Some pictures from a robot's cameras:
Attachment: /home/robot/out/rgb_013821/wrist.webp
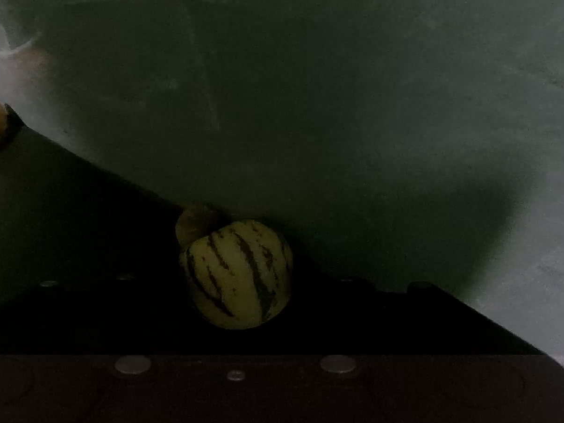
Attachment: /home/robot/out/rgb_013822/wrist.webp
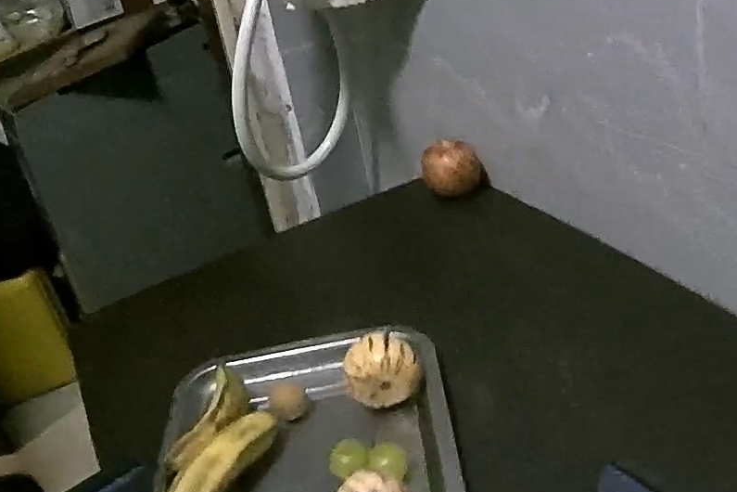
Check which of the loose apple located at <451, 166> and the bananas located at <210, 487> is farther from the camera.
loose apple
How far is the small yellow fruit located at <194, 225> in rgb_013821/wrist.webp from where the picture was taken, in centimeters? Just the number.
18.6
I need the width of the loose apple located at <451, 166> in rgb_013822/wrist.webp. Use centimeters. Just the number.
6.2
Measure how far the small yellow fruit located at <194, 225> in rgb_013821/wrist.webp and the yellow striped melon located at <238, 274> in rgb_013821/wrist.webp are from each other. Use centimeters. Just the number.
6.5
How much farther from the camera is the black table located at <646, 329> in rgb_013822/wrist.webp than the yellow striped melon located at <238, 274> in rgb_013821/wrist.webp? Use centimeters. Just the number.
38.8
